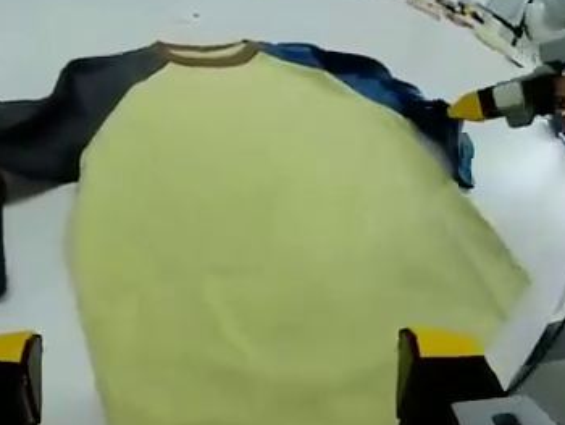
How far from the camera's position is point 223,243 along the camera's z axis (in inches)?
8.68

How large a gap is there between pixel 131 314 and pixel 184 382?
4.9cm

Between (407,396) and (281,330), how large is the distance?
4.72 inches

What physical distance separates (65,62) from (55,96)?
0.416 ft

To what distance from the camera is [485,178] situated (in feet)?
1.249

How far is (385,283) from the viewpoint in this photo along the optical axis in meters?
0.238

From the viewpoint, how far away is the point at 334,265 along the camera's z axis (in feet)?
0.772

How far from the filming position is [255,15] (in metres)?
0.510

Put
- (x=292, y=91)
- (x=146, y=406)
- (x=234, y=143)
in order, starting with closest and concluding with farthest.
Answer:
(x=146, y=406)
(x=234, y=143)
(x=292, y=91)

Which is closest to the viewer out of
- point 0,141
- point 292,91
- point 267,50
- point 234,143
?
point 0,141

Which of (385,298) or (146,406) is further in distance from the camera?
(385,298)

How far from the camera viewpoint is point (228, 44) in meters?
0.404

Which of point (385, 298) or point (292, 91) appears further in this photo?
point (292, 91)

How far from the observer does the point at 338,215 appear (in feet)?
0.869

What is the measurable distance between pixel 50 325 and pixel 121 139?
0.158m

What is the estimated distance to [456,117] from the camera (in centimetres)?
31.5

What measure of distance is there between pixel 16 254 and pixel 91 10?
44.1cm

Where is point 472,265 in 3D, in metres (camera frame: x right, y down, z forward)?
(0.174, 0.050, 0.274)

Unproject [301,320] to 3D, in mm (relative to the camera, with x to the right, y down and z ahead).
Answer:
(13, 66, 203)

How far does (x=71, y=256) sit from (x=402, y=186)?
280mm

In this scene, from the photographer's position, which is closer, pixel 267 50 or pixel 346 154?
pixel 346 154

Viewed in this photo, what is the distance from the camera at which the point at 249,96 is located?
0.332 meters

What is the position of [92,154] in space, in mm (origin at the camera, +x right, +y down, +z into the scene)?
(-144, -44, 230)
